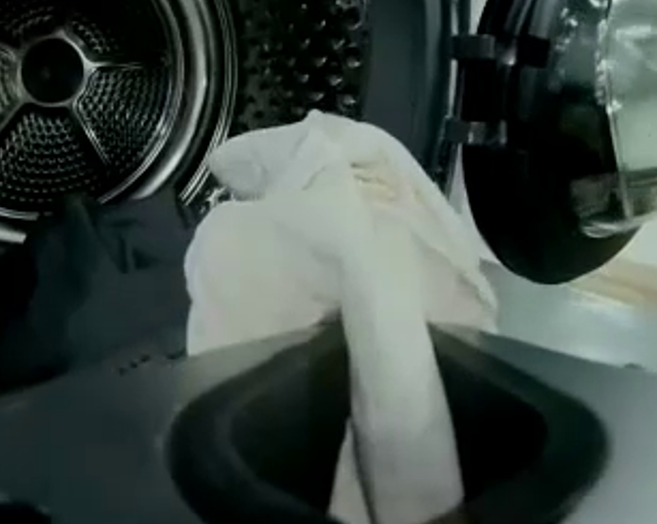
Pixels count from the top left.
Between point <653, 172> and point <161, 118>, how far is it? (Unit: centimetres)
67.5 centimetres
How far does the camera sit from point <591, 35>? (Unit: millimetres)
156 millimetres
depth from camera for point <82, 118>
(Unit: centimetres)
40.0 centimetres
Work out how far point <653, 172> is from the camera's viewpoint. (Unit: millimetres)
194 millimetres
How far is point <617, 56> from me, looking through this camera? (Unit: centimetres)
15.9 centimetres
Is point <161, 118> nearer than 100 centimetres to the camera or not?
Yes
